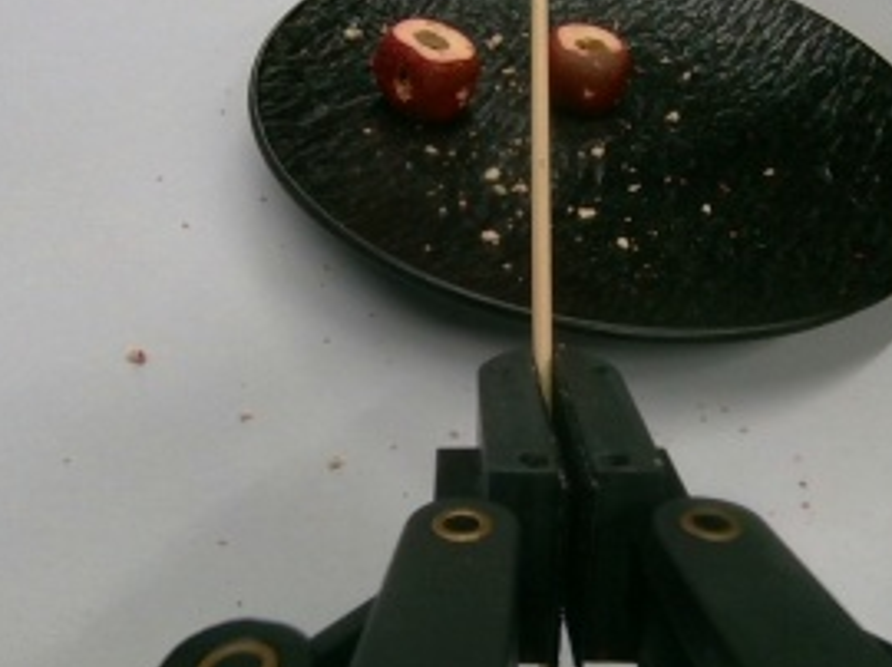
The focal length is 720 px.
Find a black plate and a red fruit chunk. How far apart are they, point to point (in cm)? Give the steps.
Black plate: pixel (754, 196), depth ≈ 20.8 cm
Red fruit chunk: pixel (424, 57), depth ≈ 20.5 cm
Difference across the image ≈ 10.3 cm
Depth difference = 20.8 − 20.5 = 0.3 cm
Distance = √(difference across the image² + depth difference²) = √(10.3² + 0.3²) = 10.3 cm
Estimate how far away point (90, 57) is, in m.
0.250
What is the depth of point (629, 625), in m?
0.078
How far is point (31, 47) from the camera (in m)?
0.251
